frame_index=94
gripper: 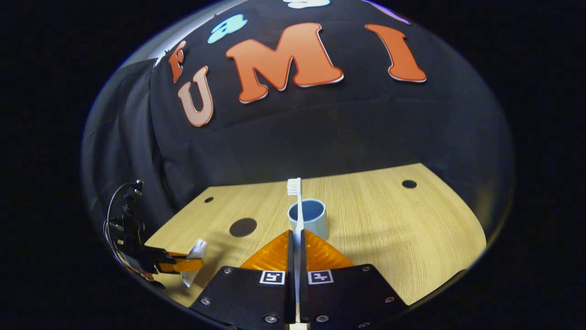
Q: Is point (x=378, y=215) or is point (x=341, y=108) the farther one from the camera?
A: point (x=341, y=108)
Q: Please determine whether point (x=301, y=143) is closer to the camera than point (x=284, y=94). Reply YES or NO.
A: NO
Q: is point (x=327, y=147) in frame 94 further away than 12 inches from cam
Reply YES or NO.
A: YES
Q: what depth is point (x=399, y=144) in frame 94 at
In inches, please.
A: 16.7 inches
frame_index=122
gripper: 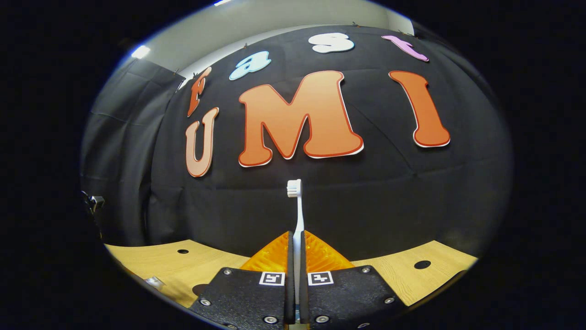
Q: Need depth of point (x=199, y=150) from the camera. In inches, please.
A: 22.4 inches
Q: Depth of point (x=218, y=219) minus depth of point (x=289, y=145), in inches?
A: 4.4 inches
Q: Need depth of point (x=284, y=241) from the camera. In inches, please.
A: 4.7 inches
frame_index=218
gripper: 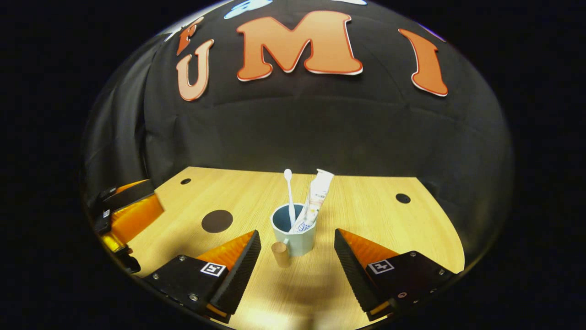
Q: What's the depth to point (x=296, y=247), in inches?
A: 8.8 inches
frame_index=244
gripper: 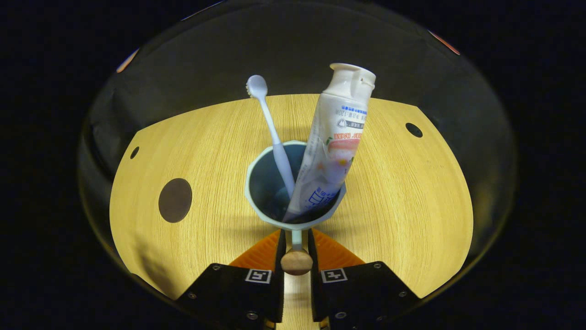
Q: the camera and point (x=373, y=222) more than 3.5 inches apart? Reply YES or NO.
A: YES
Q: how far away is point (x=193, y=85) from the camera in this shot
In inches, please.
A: 10.5 inches
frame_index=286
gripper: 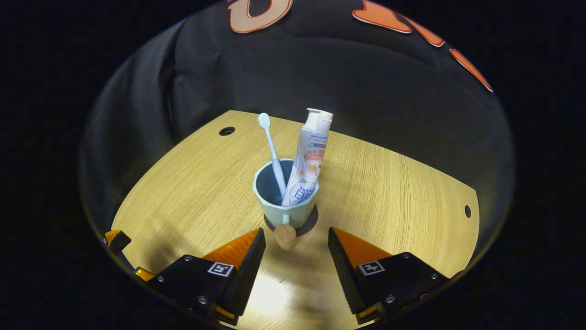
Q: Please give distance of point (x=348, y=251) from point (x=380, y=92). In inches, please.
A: 13.5 inches
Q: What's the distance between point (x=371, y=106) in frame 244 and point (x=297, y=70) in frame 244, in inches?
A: 8.5 inches
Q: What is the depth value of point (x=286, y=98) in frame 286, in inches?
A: 15.8 inches
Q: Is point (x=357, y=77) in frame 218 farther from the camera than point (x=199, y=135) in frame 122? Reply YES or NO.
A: NO
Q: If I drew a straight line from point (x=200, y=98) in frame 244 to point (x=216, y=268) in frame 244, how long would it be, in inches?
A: 18.4 inches
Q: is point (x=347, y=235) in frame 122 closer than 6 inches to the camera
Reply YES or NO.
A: NO
